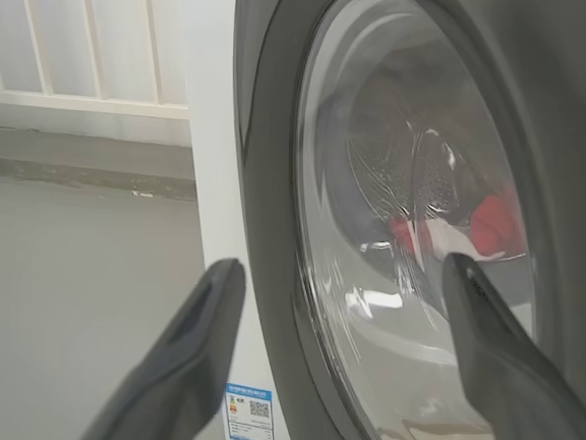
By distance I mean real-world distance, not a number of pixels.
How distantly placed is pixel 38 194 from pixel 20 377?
872mm

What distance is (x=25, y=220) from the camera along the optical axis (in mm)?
1474

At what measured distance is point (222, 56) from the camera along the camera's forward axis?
0.477 meters

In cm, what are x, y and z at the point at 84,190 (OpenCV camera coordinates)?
(-65.1, -9.1, 166.2)

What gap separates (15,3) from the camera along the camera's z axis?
5.126 ft

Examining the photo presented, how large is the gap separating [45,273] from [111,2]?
0.786 meters

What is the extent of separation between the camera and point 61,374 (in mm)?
912

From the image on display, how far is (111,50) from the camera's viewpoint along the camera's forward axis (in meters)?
1.545

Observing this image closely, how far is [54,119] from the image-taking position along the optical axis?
1780 mm

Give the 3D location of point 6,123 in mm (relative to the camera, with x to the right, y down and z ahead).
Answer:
(-993, -336, 1855)

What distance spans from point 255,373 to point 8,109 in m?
1.601

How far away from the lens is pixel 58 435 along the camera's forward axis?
2.520ft

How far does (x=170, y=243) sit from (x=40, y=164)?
2.060 ft

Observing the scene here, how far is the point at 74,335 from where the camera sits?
39.53 inches

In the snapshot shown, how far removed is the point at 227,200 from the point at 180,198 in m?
1.068

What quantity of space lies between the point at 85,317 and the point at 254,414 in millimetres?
527

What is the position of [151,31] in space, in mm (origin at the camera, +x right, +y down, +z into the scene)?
(-402, -542, 1479)

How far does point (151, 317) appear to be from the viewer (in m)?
1.042
